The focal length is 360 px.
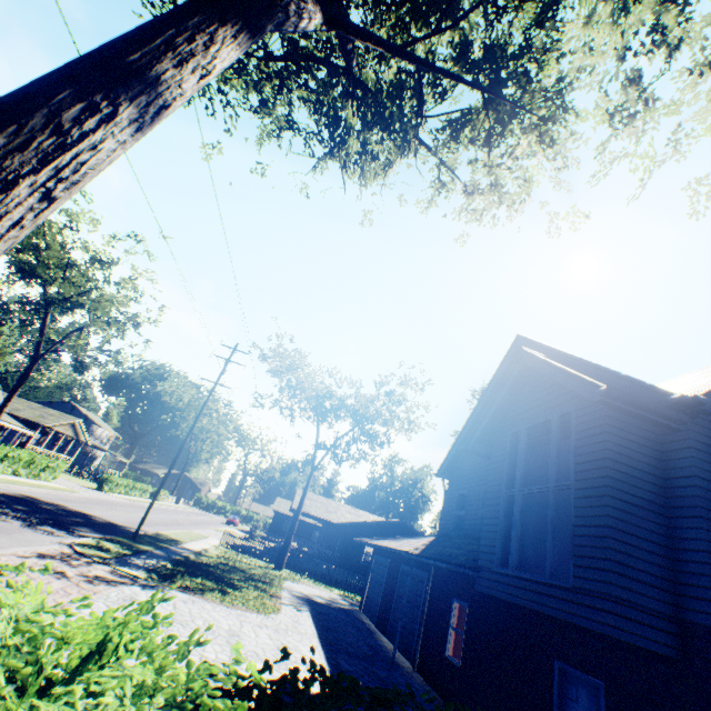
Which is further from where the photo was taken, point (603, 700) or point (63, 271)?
point (63, 271)

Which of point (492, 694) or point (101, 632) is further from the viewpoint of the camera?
point (492, 694)

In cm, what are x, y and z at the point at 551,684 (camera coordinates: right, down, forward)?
(396, 665, 718)

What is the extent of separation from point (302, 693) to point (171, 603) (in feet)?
37.0

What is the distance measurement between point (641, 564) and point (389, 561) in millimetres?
15610

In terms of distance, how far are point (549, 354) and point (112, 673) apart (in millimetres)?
11534

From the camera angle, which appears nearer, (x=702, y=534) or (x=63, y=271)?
(x=702, y=534)

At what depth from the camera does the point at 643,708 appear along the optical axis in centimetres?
552

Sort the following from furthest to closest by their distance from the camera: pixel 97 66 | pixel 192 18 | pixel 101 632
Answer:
pixel 192 18 → pixel 97 66 → pixel 101 632

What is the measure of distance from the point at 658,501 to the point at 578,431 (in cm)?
165

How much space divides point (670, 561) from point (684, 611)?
683 mm

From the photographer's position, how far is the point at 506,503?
29.6 feet

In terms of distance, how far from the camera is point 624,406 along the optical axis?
21.0 ft

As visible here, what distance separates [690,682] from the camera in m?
5.08

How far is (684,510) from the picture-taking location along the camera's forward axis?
5957 millimetres

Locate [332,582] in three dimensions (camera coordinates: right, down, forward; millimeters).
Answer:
(-1766, 17614, 27562)

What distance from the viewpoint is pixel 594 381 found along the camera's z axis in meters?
6.86

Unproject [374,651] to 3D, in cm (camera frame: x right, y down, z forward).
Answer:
(71, 1087, 1305)

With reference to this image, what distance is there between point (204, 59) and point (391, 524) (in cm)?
3739

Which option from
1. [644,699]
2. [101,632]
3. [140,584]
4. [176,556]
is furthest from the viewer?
[176,556]

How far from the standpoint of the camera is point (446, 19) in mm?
8531

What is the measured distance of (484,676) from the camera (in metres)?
9.09

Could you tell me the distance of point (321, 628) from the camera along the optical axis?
13727 millimetres
